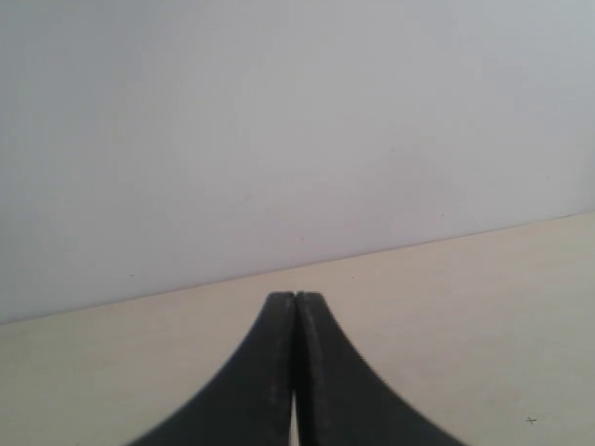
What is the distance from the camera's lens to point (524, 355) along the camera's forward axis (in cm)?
51.4

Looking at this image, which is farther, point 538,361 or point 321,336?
point 538,361

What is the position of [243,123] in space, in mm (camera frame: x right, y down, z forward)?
(-76, -141, 670)

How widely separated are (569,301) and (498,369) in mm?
186

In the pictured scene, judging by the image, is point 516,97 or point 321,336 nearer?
point 321,336

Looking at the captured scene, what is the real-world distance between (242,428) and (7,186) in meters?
0.662

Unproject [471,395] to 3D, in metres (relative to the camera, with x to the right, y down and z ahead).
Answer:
(0.164, 0.161, 0.463)

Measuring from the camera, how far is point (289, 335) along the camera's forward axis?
0.309 ft

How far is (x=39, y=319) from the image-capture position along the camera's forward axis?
2.224ft

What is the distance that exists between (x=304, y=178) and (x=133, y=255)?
27.5cm

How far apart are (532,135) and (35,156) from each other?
0.765m

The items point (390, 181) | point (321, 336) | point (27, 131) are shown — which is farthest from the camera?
point (390, 181)

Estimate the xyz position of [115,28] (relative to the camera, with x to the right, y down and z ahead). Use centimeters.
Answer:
(-22.4, -23.9, 58.0)

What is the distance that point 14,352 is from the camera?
600mm

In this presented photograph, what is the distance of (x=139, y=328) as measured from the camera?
2.064 ft

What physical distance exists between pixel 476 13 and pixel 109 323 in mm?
689

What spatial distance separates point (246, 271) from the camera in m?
0.751

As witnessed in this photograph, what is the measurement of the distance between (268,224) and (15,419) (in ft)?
1.291

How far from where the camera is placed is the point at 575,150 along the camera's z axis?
0.850 m

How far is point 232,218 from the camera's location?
71.4 centimetres

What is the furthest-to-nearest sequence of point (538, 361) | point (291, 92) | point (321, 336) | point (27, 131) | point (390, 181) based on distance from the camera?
point (390, 181) > point (291, 92) > point (27, 131) > point (538, 361) > point (321, 336)

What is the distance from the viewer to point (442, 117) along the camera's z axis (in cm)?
75.8

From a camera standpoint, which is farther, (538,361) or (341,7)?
(341,7)
